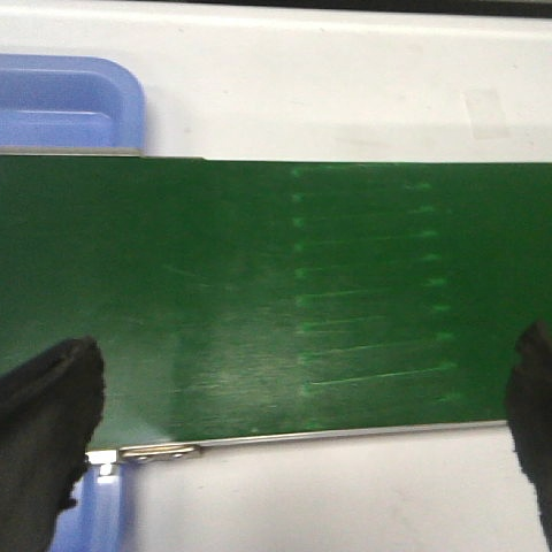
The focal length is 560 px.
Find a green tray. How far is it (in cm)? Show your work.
Pixel: (255, 298)
Edges: (313, 430), (317, 163)
Apparent size = sqrt((317 - 313)^2 + (430 - 163)^2) = 267 px
Physical size ≈ 14.4 cm
Distance = focal length * physical size / apparent size = 560 * 14.4 / 267 = 30.2 cm
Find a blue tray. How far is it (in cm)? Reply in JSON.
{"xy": [5, 100], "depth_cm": 36.9}
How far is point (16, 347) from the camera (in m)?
0.26
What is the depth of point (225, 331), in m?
0.28
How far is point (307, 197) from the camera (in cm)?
31.2
